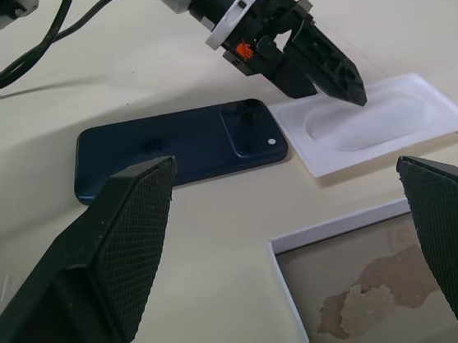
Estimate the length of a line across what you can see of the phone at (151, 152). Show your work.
Physical span ≈ 15.9 cm
Edge pixels: (75, 168), (278, 127)
Span in pixels = √((278 − 75)² + (168 − 127)²) = 207 px
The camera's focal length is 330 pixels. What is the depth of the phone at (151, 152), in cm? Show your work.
Depth = focal length × physical span / span in pixels = 330 × 15.9 / 207 = 25.3 cm
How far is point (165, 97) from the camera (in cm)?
31.0
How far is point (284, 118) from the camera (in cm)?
28.3
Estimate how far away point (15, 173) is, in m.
0.25
